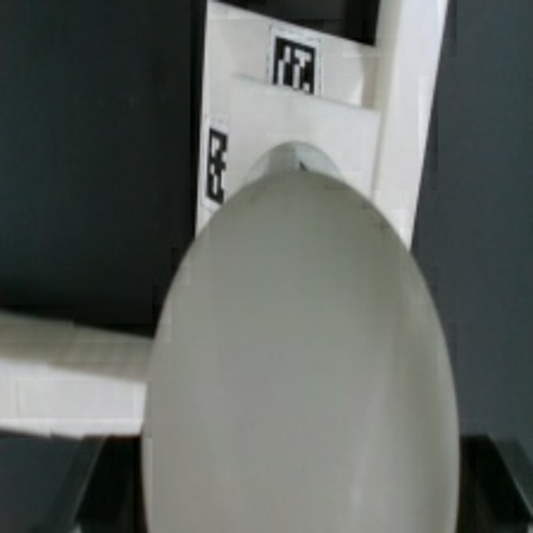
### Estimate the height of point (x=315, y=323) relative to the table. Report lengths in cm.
It's 14.4 centimeters up.

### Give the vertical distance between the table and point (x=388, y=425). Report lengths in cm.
It's 14.9 centimeters up.

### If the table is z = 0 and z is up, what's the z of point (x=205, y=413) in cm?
Its height is 14.6 centimeters.

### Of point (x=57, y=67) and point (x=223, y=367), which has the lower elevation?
It's point (x=57, y=67).

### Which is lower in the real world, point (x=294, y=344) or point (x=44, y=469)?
Point (x=44, y=469) is lower.

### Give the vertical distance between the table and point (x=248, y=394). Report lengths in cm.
Its height is 14.7 centimeters.

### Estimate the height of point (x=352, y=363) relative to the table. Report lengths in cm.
It's 14.7 centimeters up.

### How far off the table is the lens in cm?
It's 20.2 centimeters up.

